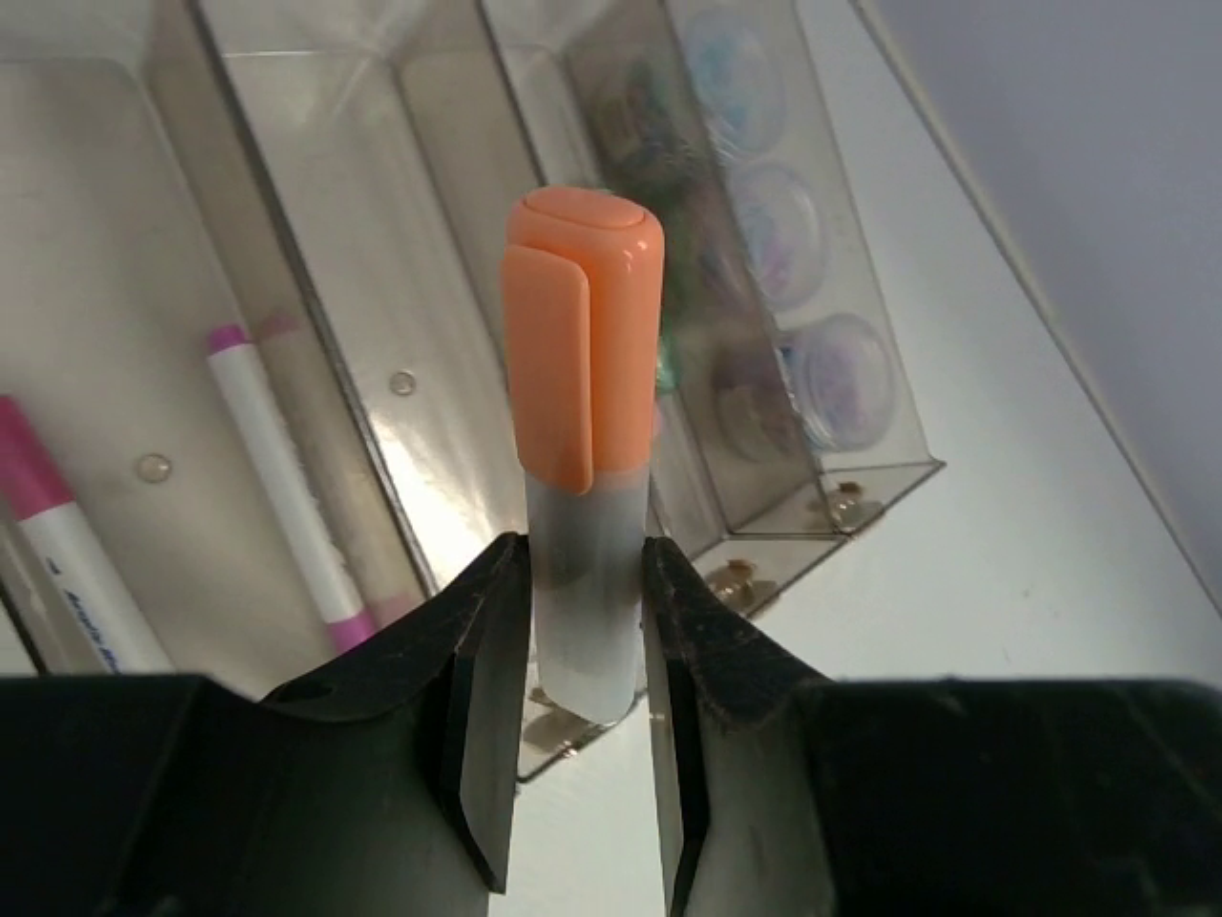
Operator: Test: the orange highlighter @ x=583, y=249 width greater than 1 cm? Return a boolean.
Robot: true
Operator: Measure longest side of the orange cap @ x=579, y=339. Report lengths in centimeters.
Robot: around 4.7 cm
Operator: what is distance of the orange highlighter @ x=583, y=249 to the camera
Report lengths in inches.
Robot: around 3.9 in
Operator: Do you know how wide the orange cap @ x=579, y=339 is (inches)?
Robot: around 0.9 in
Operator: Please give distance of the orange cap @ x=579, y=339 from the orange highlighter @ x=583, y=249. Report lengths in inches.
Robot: around 0.5 in
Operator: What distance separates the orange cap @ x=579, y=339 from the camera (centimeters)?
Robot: around 10.6 cm
